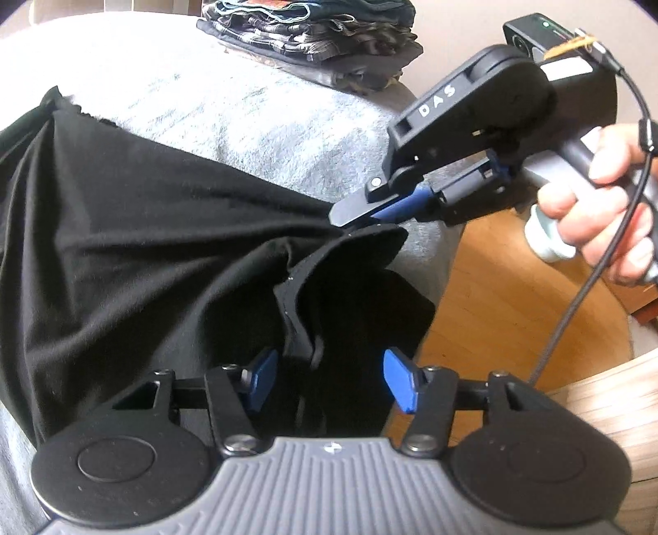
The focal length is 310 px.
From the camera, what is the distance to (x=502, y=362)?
892 millimetres

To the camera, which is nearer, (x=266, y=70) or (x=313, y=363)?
(x=313, y=363)

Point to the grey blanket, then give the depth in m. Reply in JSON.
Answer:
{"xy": [255, 119], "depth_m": 0.265}

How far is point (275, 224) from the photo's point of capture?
0.20 meters

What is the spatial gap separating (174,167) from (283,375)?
0.569 ft

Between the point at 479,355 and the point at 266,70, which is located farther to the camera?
the point at 479,355

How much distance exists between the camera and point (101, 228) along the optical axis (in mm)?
162

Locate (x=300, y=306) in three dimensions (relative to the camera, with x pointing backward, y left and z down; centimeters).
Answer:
(-17.0, 1.8, 1.2)

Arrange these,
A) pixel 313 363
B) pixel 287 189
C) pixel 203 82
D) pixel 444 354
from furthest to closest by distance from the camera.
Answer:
1. pixel 444 354
2. pixel 203 82
3. pixel 287 189
4. pixel 313 363

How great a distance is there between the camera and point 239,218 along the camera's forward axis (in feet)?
0.65

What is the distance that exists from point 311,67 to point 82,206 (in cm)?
30.5

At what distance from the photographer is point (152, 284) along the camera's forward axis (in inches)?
6.26

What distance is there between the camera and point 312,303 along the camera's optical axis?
17.5cm

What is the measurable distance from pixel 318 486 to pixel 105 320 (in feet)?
0.53

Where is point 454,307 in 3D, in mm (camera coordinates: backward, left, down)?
(-935, -392, 73)

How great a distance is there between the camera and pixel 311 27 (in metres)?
0.25

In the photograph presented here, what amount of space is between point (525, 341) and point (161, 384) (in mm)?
1175

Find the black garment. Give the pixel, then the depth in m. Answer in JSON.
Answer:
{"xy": [144, 255], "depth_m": 0.165}

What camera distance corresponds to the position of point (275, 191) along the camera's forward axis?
0.21 metres
